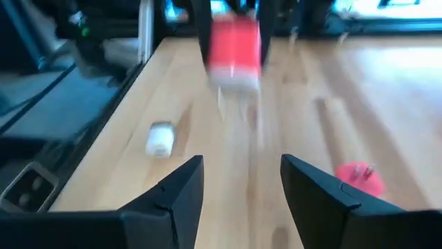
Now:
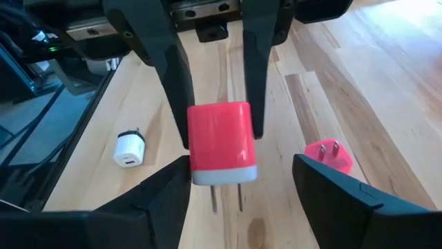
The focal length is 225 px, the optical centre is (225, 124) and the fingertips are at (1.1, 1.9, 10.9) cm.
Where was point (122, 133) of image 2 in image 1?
[155, 123]
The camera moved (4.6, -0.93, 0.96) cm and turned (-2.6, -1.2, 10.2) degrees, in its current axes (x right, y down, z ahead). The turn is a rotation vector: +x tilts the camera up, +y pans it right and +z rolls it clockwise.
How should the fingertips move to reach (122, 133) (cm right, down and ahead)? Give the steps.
Match in image 1: (155, 123)
Lens distortion: small
Without the rotation = (155, 123) rotated by (2.6, 1.2, -10.2) degrees = (160, 125)
Disparity in x = 160 - 122 = 38 px
Pixels from centre = 160 - 225 = -65 px
Depth = (focal length * move right - pixels from centre * move ahead) / disparity = (225 * 4.6 - (-65) * 0.96) / 38 = (1035 - (-62.4)) / 38 = 1097.4 / 38 = 28.9 cm
Right of the camera ≈ -13.4 cm
Down from the camera ≈ 1.2 cm
Offset = (right, down, depth) - fingertips = (-13.4, 1.2, 28.9) - (1.1, 1.9, 10.9) = (-14.5, -0.7, 18.0) cm
If I closed now, would that point be between the fingertips? no
